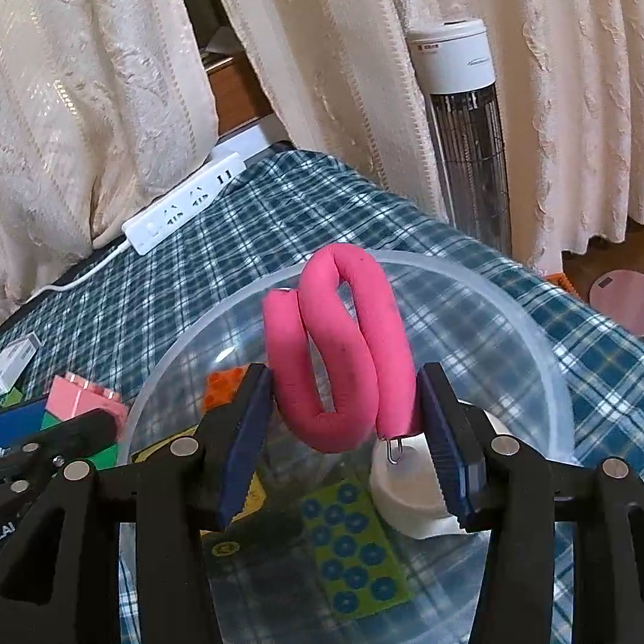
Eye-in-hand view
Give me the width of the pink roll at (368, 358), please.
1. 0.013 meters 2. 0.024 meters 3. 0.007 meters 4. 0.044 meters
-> 4
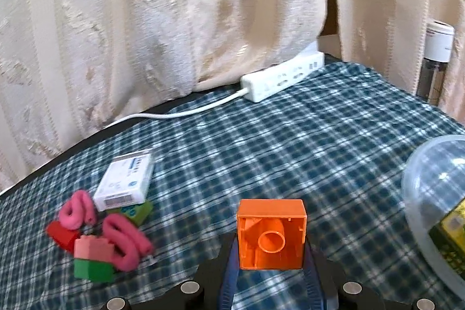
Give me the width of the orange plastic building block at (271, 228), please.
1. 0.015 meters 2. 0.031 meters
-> 2
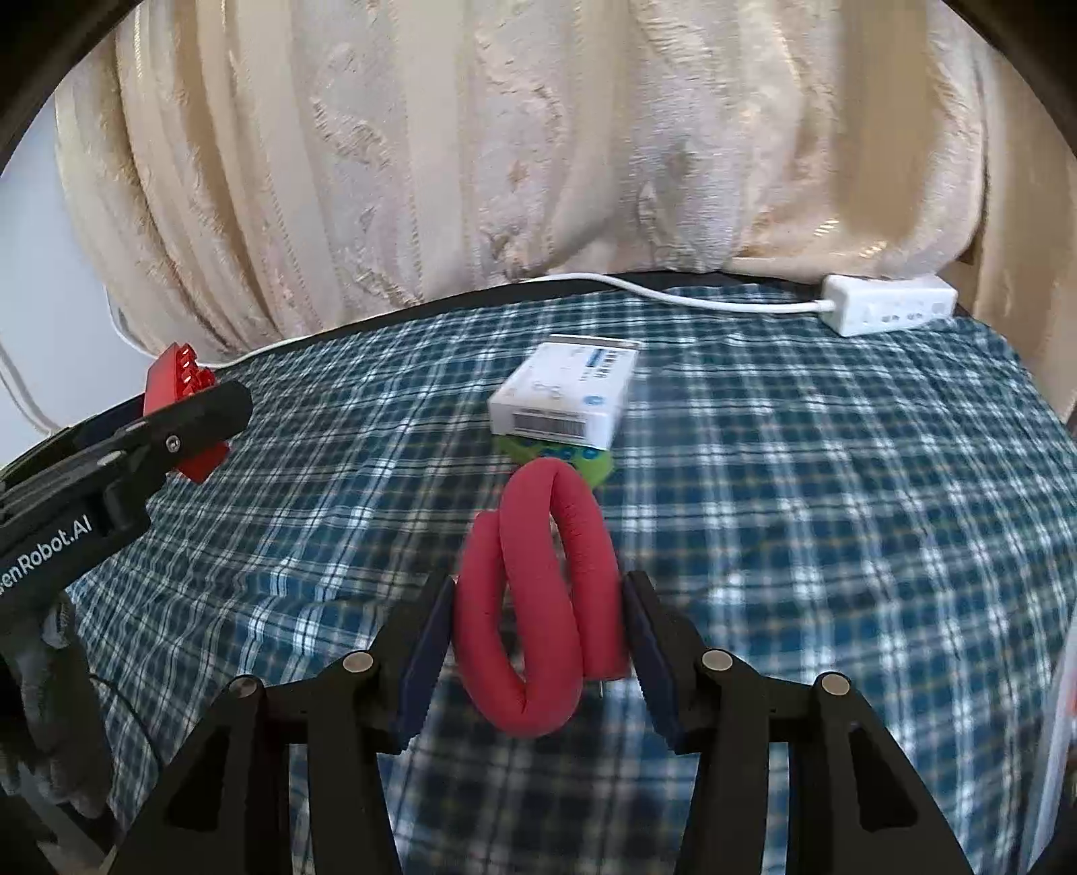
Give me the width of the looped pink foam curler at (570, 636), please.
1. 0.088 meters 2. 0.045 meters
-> 2
